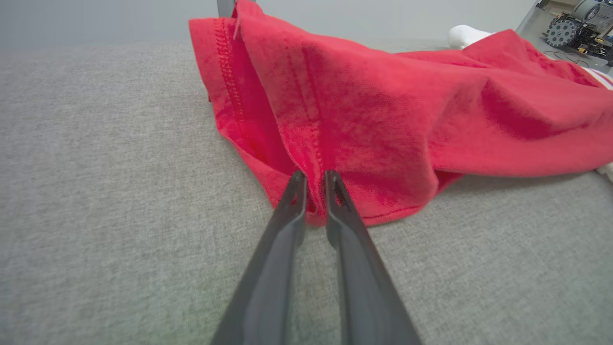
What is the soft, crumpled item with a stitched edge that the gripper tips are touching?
a piece of red fabric
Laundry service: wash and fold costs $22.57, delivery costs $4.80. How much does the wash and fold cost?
$22.57
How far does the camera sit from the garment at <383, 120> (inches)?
That's 3.4 inches.
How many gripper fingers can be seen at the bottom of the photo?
There are two gripper fingers.
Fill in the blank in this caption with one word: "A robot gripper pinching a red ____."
cloth
